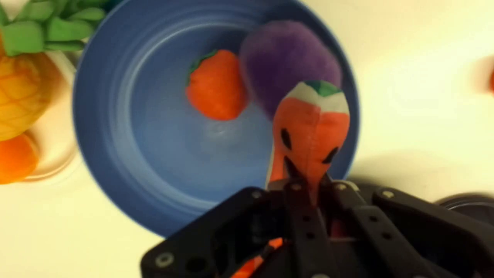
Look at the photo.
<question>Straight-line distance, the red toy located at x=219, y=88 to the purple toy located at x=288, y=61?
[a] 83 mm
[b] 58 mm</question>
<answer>b</answer>
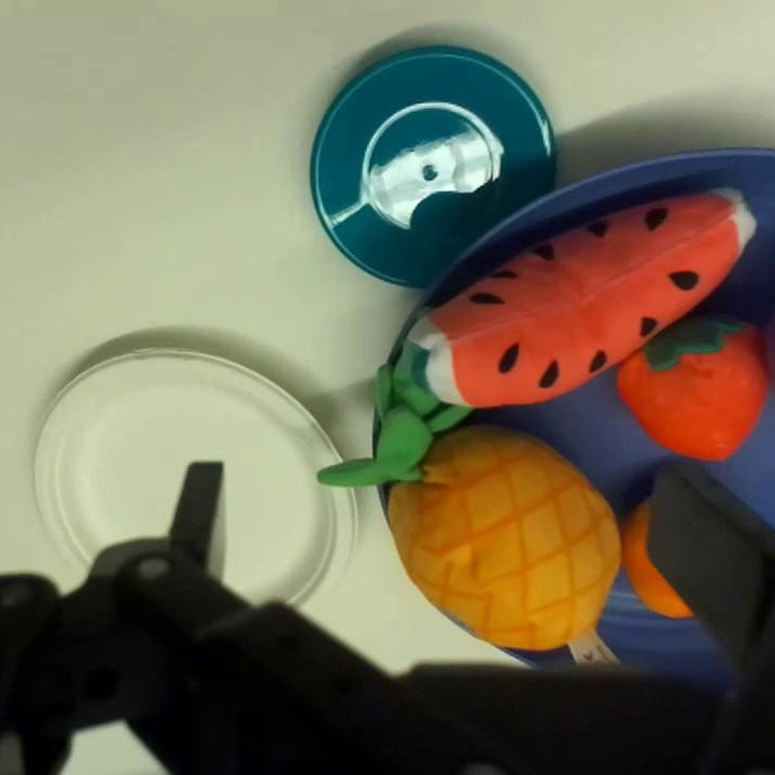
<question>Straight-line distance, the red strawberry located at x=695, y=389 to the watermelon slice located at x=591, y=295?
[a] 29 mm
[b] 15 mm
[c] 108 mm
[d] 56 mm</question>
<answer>d</answer>
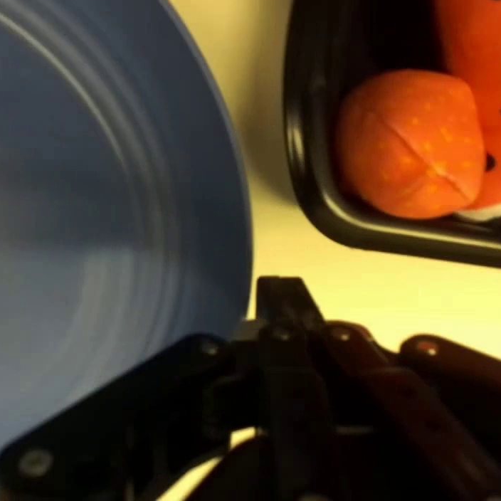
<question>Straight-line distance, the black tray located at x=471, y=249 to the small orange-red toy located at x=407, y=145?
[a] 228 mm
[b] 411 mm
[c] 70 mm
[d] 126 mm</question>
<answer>c</answer>
